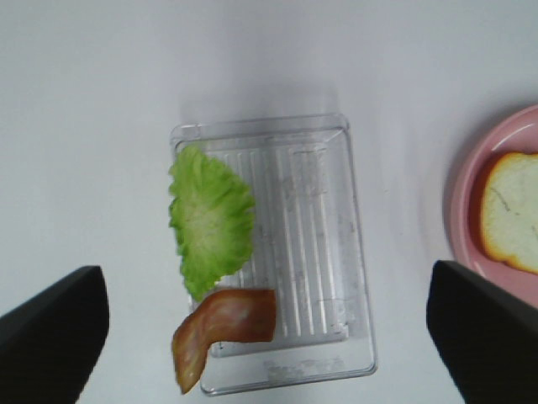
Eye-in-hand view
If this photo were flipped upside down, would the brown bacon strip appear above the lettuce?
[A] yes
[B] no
[A]
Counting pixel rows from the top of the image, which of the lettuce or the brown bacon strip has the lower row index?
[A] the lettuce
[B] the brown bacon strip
[A]
